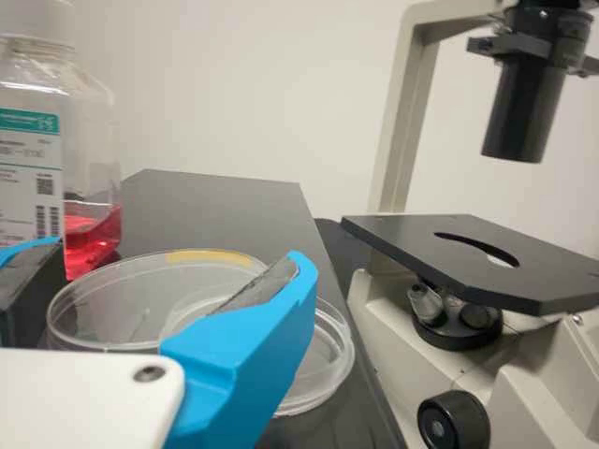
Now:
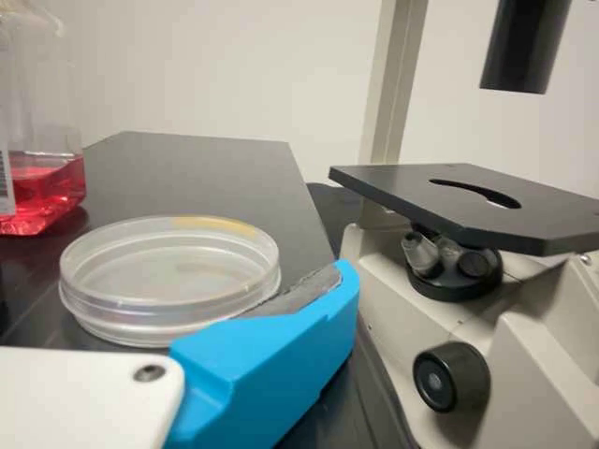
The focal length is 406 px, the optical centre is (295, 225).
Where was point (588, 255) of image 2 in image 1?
[579, 316]
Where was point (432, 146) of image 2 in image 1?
[437, 190]
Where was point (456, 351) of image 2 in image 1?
[458, 399]
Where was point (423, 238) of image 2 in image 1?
[428, 290]
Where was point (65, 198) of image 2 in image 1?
[104, 243]
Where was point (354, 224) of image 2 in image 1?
[362, 270]
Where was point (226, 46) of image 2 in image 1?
[243, 90]
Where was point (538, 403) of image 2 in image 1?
out of view
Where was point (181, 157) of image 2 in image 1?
[200, 198]
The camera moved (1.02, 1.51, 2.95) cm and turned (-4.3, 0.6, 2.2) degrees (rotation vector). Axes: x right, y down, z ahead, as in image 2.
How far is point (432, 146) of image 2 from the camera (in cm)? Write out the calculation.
Same point in image 1: (437, 190)
Lens distortion: small
Corrected for the turn = (437, 190) rotated by (4.3, -0.6, -2.2) degrees = (432, 154)
Disparity in y = 154 − 146 = 8 px, too small to triangulate
Estimated depth ≈ 116.6 cm
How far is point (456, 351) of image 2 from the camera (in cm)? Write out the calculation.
Same point in image 1: (458, 399)
Lens distortion: small
Corrected for the turn = (458, 399) rotated by (4.3, -0.6, -2.2) degrees = (454, 357)
Disparity in y = 357 − 351 = 6 px, too small to triangulate
Estimated depth ≈ 32.1 cm
